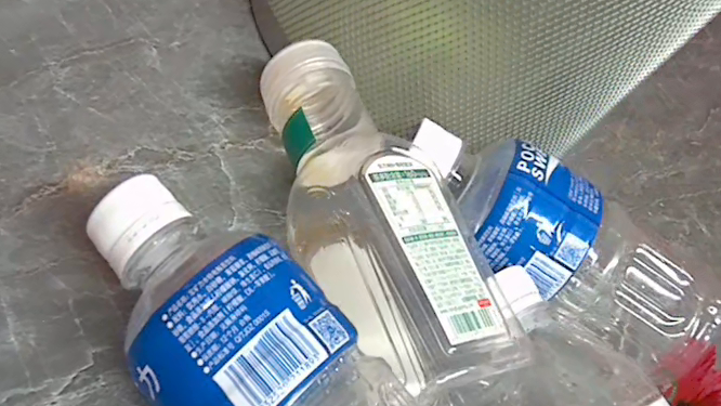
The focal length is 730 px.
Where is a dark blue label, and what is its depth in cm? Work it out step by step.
Location: (247, 331)
Edges: (179, 291), (287, 403)
Apparent size = sqrt((287 - 179)^2 + (403 - 291)^2) = 156 px
True size: about 4.4 cm
Depth = focal length * true size / apparent size = 730 * 4.4 / 156 = 20.6 cm
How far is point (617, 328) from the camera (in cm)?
33.1
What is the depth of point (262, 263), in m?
0.226
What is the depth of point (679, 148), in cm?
52.8
